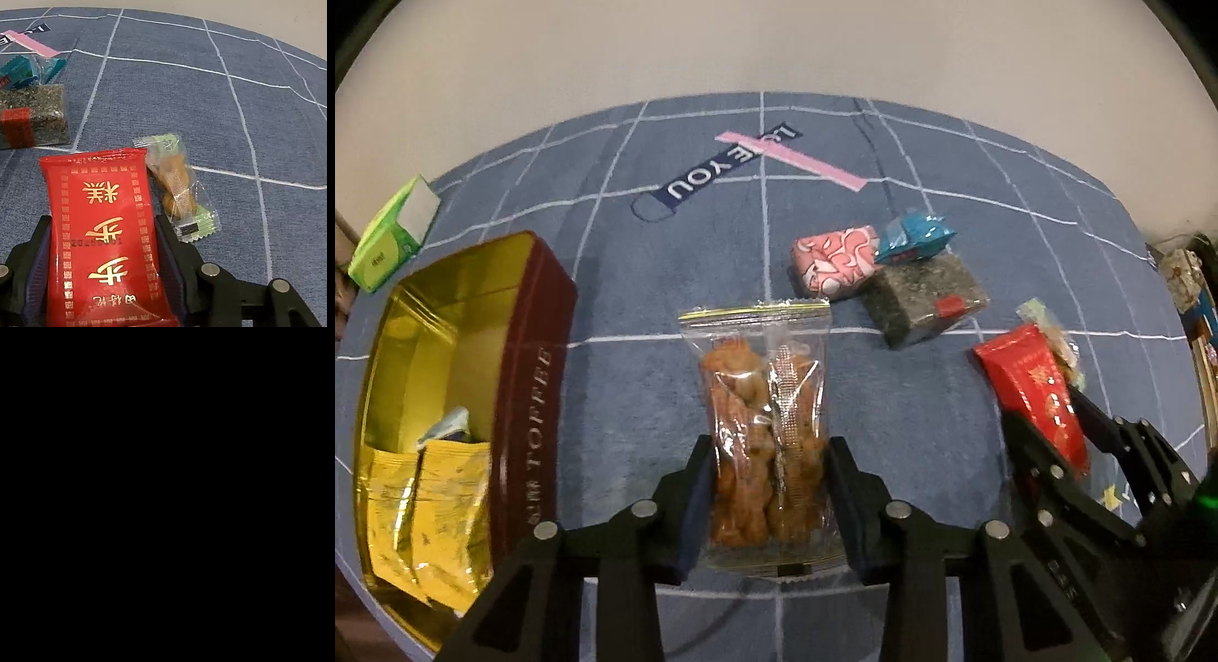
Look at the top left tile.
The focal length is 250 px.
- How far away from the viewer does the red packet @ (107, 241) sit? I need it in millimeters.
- 105 mm
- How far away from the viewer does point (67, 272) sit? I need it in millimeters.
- 92 mm
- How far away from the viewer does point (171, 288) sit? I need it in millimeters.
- 84 mm
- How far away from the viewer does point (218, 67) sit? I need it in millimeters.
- 252 mm
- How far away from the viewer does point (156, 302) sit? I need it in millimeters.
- 95 mm
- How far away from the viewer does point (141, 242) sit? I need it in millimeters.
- 109 mm
